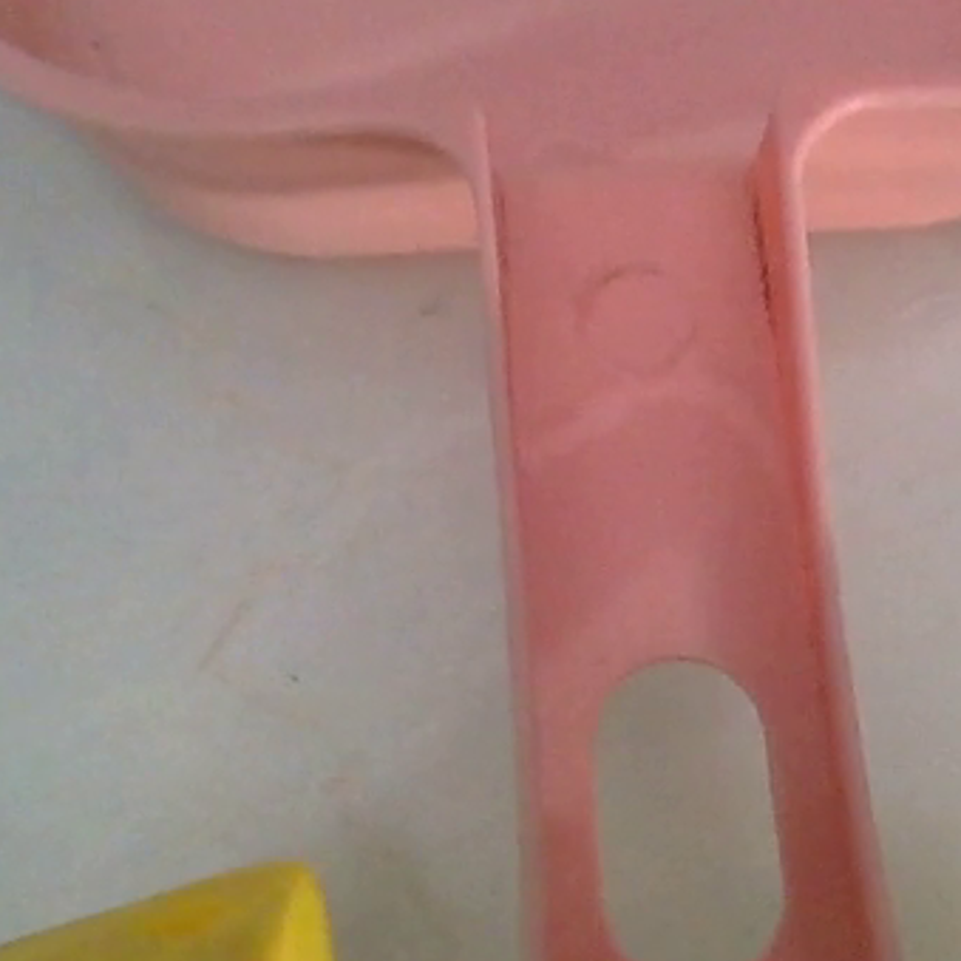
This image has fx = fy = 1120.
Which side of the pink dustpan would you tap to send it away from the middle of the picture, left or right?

Left

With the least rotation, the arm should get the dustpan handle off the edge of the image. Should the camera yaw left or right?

Left

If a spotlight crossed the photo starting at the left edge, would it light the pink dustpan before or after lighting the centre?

After

